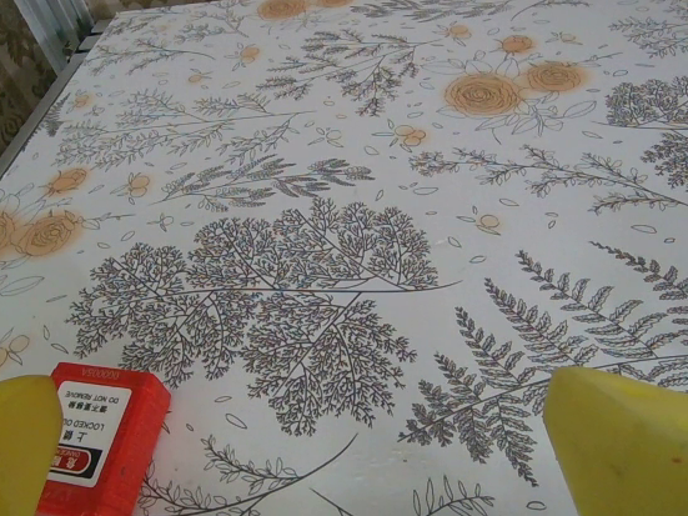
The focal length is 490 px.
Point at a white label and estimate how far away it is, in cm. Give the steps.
Location: (93, 407)
Opposite edges: (82, 485), (95, 386)
Span in the image = sqrt((95 - 82)**2 + (485 - 386)**2) = 100 px
True span ~ 3.0 cm
Depth = focal length * true span / span in the image = 490 * 3.0 / 100 = 14.7 cm
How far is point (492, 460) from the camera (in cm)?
14.8
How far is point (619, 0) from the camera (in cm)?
31.0
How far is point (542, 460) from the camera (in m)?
0.146
